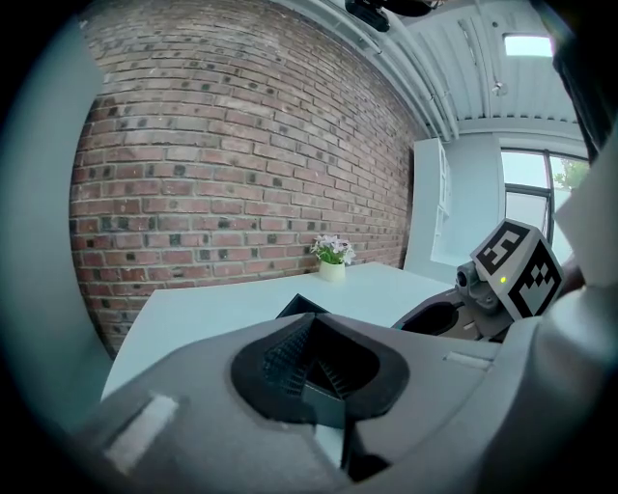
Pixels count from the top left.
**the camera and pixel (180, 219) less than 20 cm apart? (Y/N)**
N

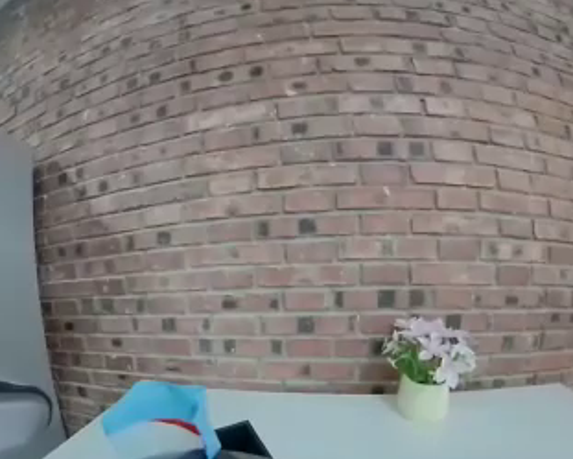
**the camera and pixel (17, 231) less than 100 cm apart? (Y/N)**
Y

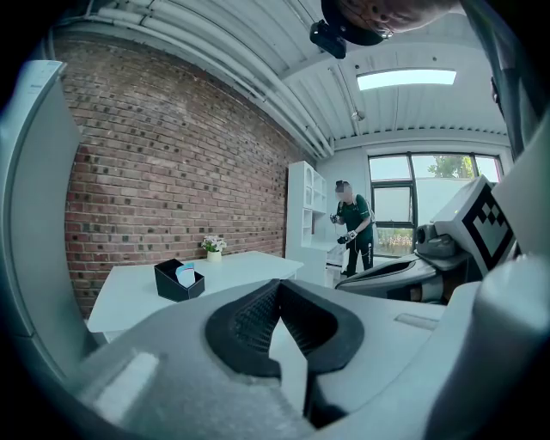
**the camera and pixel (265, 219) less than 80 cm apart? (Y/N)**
N

